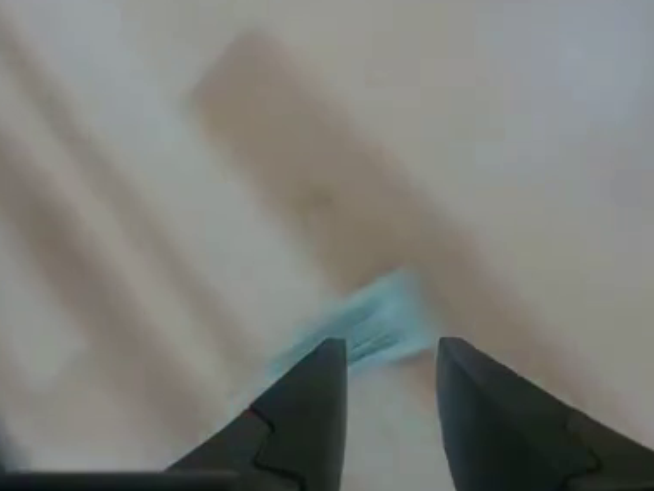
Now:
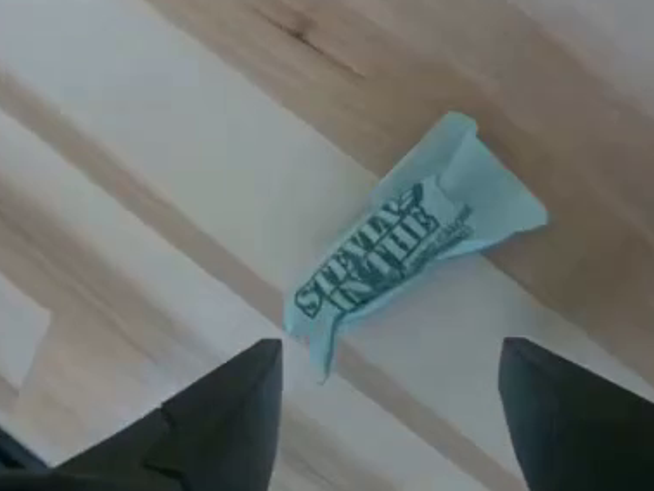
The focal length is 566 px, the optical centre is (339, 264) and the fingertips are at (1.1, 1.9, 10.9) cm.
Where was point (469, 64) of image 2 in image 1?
[412, 243]
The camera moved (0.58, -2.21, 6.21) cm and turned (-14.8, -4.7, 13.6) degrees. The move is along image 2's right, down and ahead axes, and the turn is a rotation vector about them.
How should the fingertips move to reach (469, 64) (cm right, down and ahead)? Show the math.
In image 1: (412, 243)
Lens distortion: small
With the camera's turn undone = (412, 243) rotated by (14.8, 4.7, -13.6) degrees = (439, 68)
Parallax in x = 439 - 469 = -30 px
Pixels from centre = 439 - 339 = 100 px
Depth = (focal length * move right - pixels from centre * move ahead) / parallax = (566 * 0.58 - 100 * 6.21) / (-30) = (328.28 - 621) / (-30) = -292.72 / (-30) = 9.8 cm
Right of the camera = (x - centre x) * depth / focal length = (469 - 339) * 9.8 / 566 = 2.3 cm
Down from the camera = (y - centre y) * depth / focal length = (64 - 264) * 9.8 / 566 = -3.5 cm
From the fingertips = (right, down, depth) - fingertips = (2.3, -3.5, 9.8) - (1.1, 1.9, 10.9) = (1.2, -5.4, -1.1) cm
Between the fingers? no
